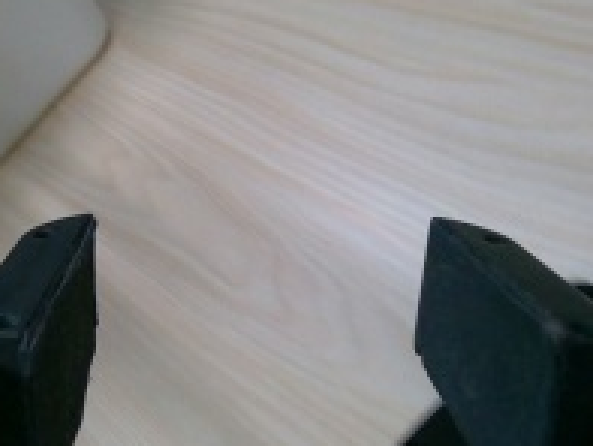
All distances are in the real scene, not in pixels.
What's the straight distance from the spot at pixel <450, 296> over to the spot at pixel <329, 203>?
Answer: 8.3 in
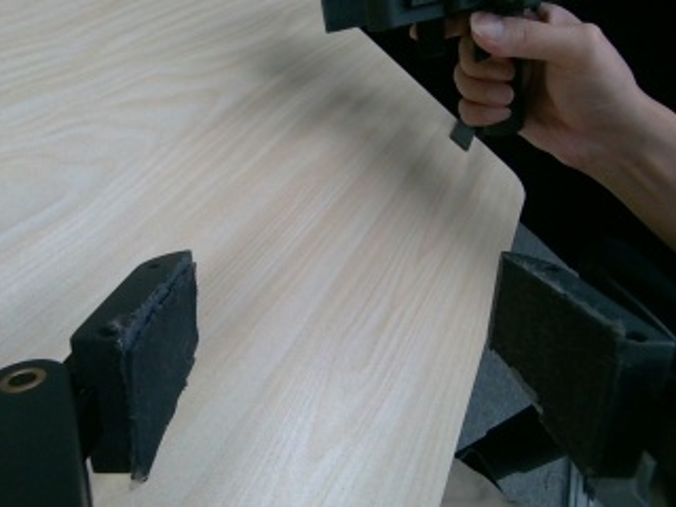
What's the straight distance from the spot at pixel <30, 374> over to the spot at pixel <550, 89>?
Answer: 12.4 in
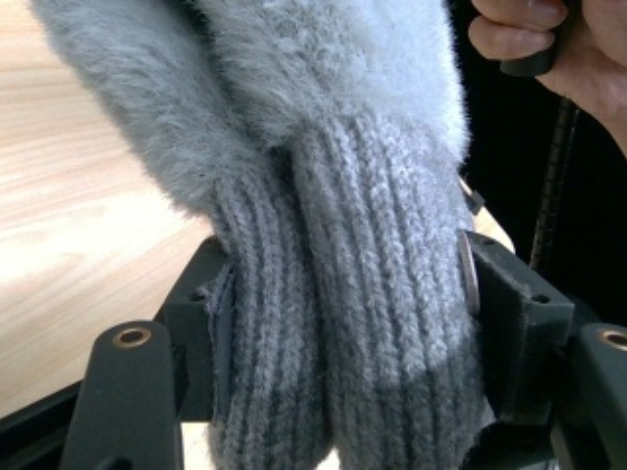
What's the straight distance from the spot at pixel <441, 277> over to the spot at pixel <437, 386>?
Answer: 0.8 in
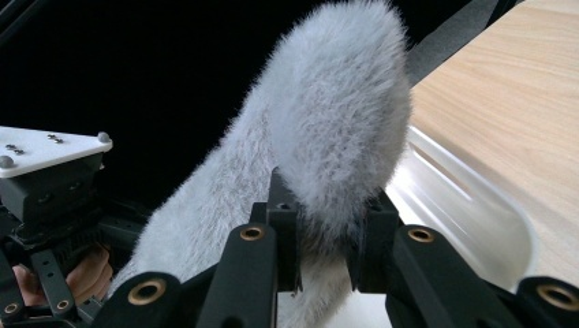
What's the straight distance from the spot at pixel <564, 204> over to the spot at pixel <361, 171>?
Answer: 9.9 in
